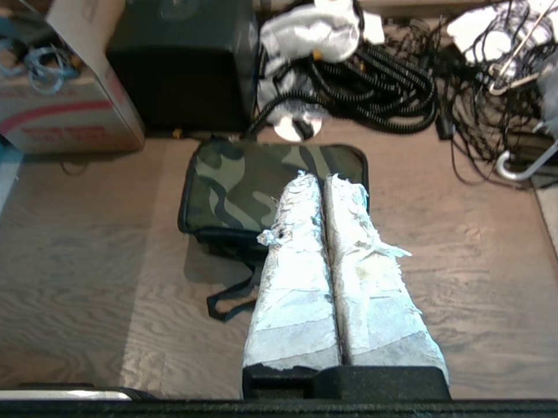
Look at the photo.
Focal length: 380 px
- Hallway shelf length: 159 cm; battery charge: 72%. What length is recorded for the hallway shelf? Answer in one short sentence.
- The hallway shelf is recorded as 159 cm long.
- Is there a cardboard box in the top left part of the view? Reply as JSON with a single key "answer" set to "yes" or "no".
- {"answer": "yes"}
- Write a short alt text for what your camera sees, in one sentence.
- A gripper with two fingers wrapped in worn white tape reaches over a camouflage bag on a wood-look floor, with dark cables behind it.
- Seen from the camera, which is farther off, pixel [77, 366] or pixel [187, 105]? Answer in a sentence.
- Pixel [187, 105] is farther.
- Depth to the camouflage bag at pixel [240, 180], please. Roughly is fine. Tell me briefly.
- Depth: 25 inches.
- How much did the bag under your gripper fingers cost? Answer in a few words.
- Can't tell from a photo.
